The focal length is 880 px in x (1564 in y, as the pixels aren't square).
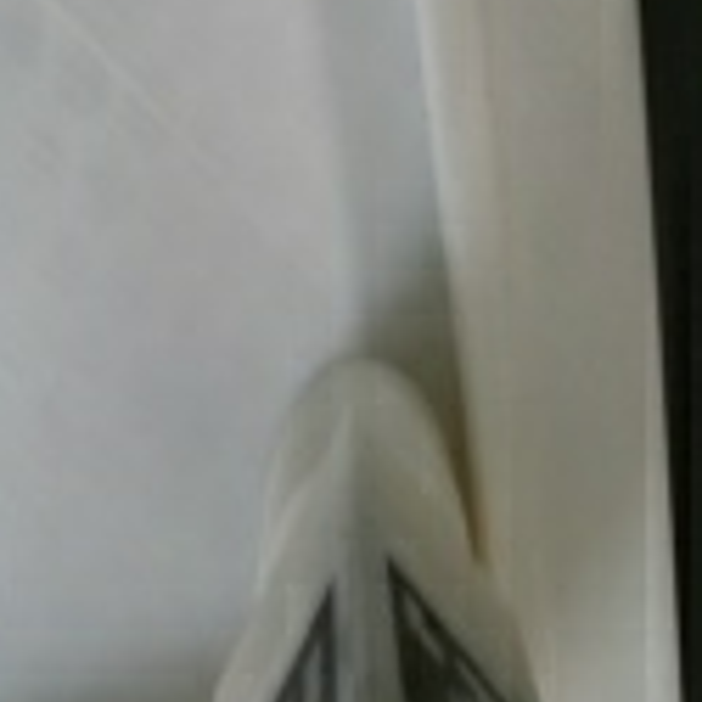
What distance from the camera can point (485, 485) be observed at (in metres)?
0.127

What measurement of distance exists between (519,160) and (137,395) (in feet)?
0.223

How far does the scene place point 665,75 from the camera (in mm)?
144

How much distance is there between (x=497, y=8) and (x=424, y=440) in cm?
4.3

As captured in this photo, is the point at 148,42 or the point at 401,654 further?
the point at 148,42

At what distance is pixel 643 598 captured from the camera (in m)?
0.127

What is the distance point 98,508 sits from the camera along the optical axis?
0.499ft

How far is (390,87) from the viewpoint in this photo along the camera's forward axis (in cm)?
14.2

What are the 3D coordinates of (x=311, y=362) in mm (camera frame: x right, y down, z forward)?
(-6, 1, 149)

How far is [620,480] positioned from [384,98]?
0.165 ft

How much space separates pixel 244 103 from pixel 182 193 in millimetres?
13

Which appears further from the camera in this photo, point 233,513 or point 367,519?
point 233,513

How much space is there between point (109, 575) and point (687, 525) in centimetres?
10.2

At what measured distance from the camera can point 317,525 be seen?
0.379ft

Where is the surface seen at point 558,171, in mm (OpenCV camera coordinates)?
(28, -14, 118)

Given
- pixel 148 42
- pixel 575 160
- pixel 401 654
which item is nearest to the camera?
pixel 401 654

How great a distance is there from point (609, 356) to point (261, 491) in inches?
2.41

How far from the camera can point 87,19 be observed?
14.0cm

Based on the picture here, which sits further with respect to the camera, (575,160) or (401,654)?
(575,160)

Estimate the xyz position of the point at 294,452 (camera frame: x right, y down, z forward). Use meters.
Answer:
(-0.009, 0.009, 0.145)

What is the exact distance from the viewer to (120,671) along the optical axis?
0.157 m

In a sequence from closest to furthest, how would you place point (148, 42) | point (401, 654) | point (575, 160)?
point (401, 654) < point (575, 160) < point (148, 42)

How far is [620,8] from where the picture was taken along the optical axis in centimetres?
11.5
